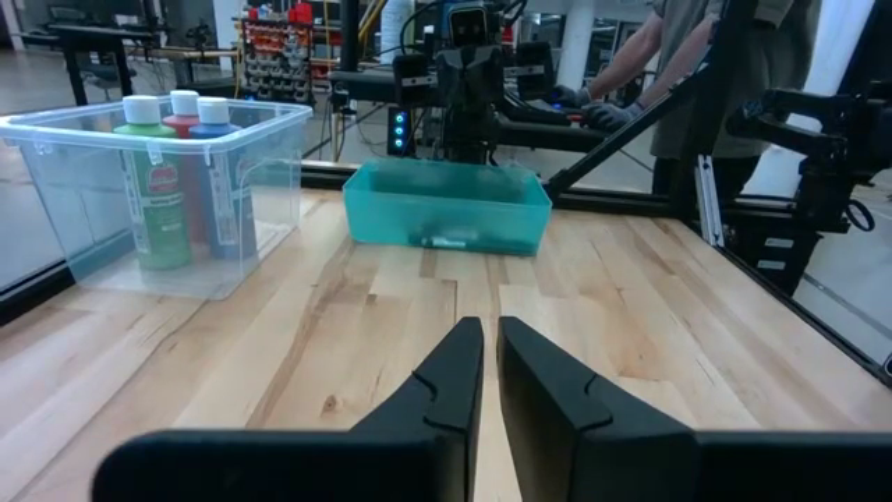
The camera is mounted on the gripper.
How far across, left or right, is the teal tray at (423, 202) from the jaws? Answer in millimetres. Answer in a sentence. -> The off-center distance of the teal tray at (423, 202) from the gripper centerline is 44 mm to the left.
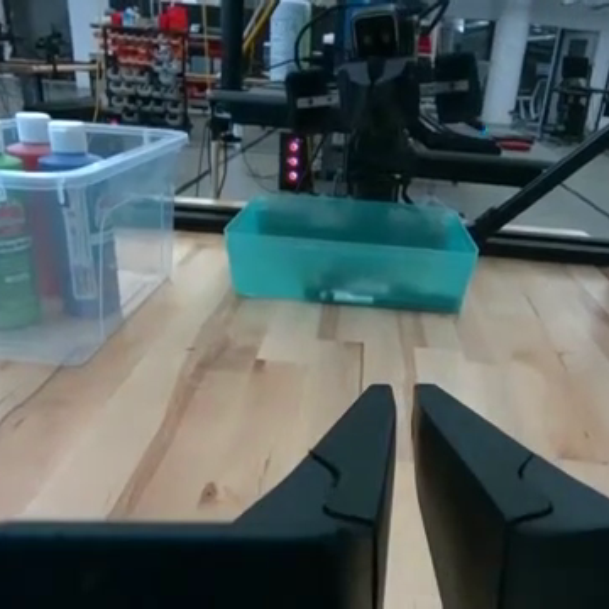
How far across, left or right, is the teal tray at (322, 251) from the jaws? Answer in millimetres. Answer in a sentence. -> The off-center distance of the teal tray at (322, 251) from the gripper centerline is 44 mm to the left.
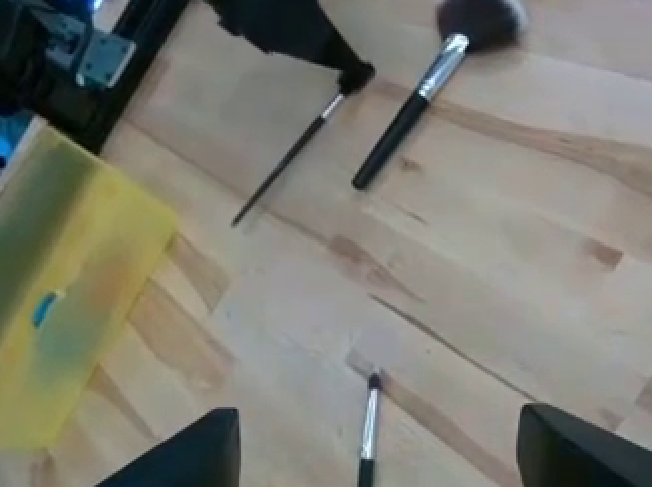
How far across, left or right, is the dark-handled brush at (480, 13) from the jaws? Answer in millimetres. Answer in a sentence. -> The off-center distance of the dark-handled brush at (480, 13) from the gripper centerline is 84 mm to the right.
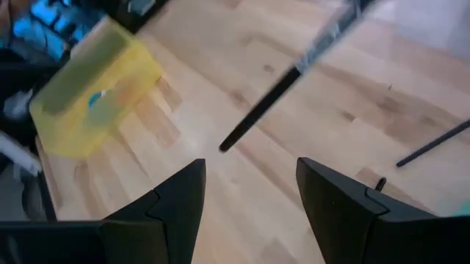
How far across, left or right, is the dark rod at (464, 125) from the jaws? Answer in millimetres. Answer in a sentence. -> The off-center distance of the dark rod at (464, 125) from the gripper centerline is 233 mm to the right.
